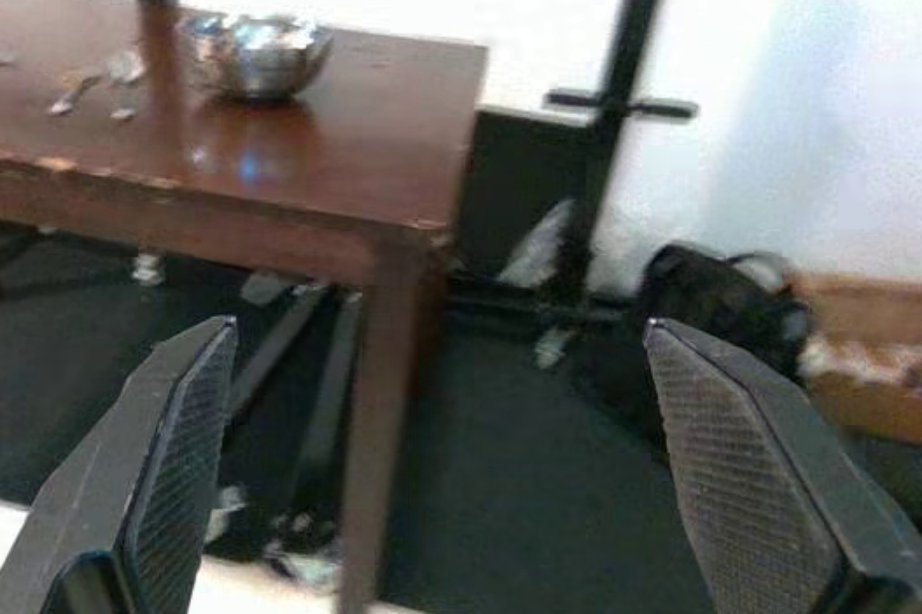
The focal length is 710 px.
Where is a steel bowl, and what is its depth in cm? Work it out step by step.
Location: (251, 56)
Endpoints: (187, 56), (323, 59)
Size in the image = sqrt((323 - 187)^2 + (59 - 56)^2) = 136 px
Physical size ≈ 13.6 cm
Depth = focal length * physical size / size in the image = 710 * 13.6 / 136 = 71.0 cm
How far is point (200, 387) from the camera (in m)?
0.091
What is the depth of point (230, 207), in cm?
52.7
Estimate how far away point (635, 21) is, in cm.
109.2
